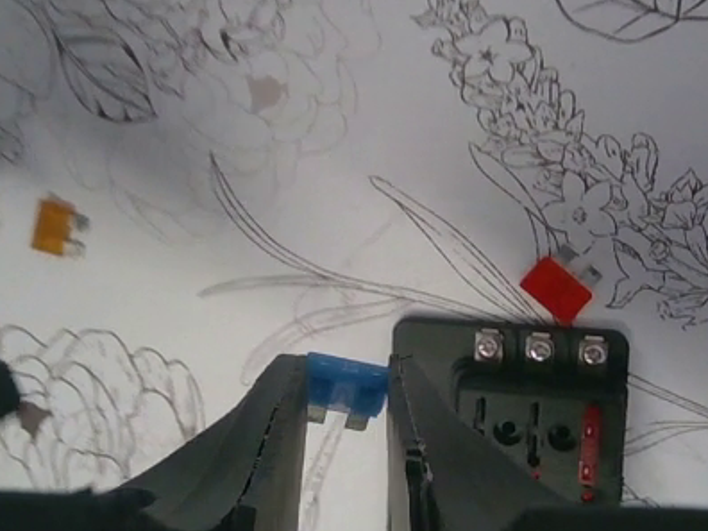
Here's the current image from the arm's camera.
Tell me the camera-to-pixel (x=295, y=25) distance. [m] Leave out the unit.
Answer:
0.226
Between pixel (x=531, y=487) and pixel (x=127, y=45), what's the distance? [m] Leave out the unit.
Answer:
0.215
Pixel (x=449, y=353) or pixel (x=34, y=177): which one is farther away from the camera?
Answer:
pixel (x=34, y=177)
